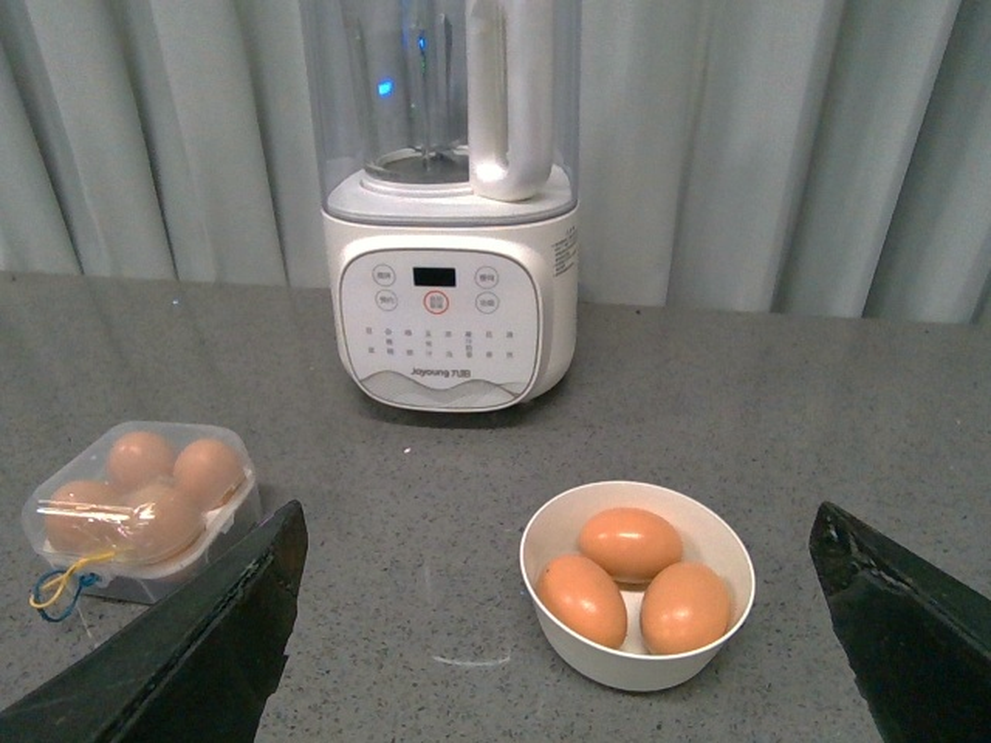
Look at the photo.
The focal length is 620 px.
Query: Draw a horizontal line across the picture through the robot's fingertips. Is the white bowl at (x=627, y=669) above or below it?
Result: Below
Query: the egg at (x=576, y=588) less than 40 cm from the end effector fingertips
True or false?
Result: True
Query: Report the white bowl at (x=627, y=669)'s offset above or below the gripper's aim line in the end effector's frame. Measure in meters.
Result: Down: 0.189 m
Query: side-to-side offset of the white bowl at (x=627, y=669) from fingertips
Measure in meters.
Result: Right: 0.052 m
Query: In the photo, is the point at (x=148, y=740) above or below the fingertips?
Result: Below
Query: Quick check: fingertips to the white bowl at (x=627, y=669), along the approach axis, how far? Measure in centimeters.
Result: 10.3 cm
